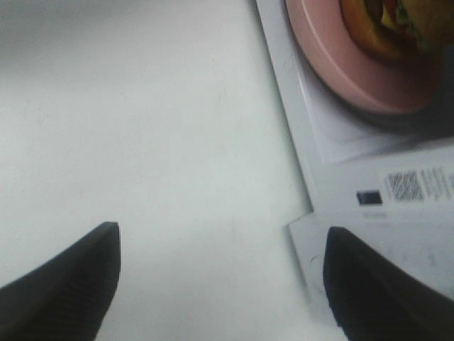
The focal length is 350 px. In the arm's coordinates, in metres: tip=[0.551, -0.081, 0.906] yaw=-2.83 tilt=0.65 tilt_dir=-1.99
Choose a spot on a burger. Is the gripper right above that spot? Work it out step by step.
Burger: at (394, 30)
Going straight down, the gripper lands at: (121, 219)
Error right in the image ≈ 0.216 m
Error up in the image ≈ 0.165 m
Image right, in the arm's axes = (cos(yaw), sin(yaw)) = (cos(-2.83), sin(-2.83)) = (-0.952, -0.307)
Image up, in the arm's axes = (-sin(yaw), cos(yaw)) = (0.307, -0.952)
Move = error right · image right + error up · image up = 0.216 · (-0.952, -0.307) + 0.165 · (0.307, -0.952) = (-0.155, -0.223) m
Goal = tip + move = (0.551, -0.081) + (-0.155, -0.223) = (0.396, -0.304) m
Length of the move = √((-0.155)² + (-0.223)²) = 0.272 m
Lined up (within 0.02 m)? 0.272 ≥ 0.02, so no
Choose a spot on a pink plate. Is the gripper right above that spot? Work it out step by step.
Pink plate: at (380, 88)
Going straight down, the gripper lands at: (121, 219)
Error right in the image ≈ 0.214 m
Error up in the image ≈ 0.115 m
Image right, in the arm's axes = (cos(yaw), sin(yaw)) = (cos(-2.83), sin(-2.83)) = (-0.952, -0.307)
Image up, in the arm's axes = (-sin(yaw), cos(yaw)) = (0.307, -0.952)
Move = error right · image right + error up · image up = 0.214 · (-0.952, -0.307) + 0.115 · (0.307, -0.952) = (-0.168, -0.175) m
Goal = tip + move = (0.551, -0.081) + (-0.168, -0.175) = (0.383, -0.256) m
Length of the move = √((-0.168)² + (-0.175)²) = 0.243 m
Lined up (within 0.02 m)? 0.243 ≥ 0.02, so no
